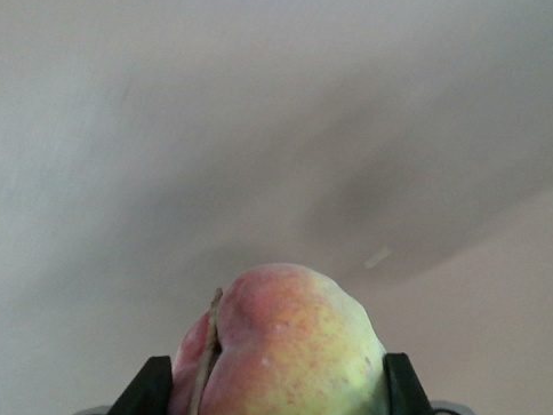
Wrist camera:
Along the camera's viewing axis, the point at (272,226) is 9.3 inches out.
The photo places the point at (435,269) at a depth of 9.4 inches.
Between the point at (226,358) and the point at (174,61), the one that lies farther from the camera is the point at (174,61).
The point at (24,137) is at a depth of 8.9 inches.
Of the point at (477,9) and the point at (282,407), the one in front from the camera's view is the point at (282,407).
